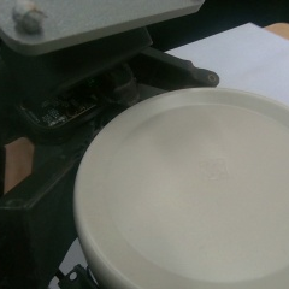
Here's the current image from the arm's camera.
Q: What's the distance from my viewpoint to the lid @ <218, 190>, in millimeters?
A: 68 mm
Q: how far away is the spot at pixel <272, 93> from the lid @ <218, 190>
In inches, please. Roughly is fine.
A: 14 in
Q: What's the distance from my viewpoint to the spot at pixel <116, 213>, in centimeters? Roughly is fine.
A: 7 cm
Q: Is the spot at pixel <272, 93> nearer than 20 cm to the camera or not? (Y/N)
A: N
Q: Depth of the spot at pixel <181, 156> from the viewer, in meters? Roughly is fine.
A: 0.08 m
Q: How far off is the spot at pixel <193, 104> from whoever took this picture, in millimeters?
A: 92 mm
